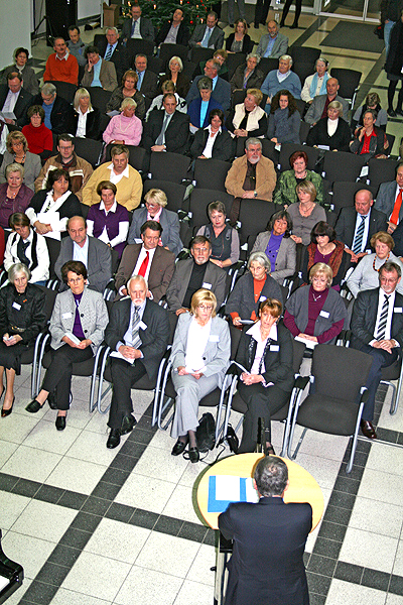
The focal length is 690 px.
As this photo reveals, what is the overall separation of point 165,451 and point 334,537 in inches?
57.6

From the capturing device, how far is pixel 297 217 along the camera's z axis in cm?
710

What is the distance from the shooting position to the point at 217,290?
6.32 metres

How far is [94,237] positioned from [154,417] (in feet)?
6.85

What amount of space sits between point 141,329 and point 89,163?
3.08 meters

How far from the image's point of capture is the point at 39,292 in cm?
586

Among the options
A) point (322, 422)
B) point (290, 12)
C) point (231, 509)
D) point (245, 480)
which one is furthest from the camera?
point (290, 12)

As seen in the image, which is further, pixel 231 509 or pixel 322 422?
pixel 322 422

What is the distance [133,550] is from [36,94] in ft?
25.0

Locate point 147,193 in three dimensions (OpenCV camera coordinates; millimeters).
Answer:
(-554, -1123, 7117)

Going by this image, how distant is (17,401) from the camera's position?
5914mm

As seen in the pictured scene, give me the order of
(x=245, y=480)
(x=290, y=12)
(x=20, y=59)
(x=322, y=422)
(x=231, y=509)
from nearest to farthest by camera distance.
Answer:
(x=231, y=509) → (x=245, y=480) → (x=322, y=422) → (x=20, y=59) → (x=290, y=12)

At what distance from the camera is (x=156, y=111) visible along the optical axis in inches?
346

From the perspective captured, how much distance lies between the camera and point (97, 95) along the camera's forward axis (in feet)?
31.8

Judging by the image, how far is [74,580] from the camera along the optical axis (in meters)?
4.31

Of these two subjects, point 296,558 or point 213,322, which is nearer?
point 296,558

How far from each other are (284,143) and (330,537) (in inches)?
200

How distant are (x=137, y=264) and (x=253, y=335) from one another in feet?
5.11

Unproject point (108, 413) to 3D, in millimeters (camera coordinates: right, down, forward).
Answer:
(-789, 943, 5867)

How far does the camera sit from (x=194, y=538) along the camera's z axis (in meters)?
4.63

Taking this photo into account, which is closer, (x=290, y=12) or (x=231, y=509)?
(x=231, y=509)

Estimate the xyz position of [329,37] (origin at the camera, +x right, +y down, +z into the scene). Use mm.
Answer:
(3023, -6223, 16297)

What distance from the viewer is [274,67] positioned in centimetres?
1076
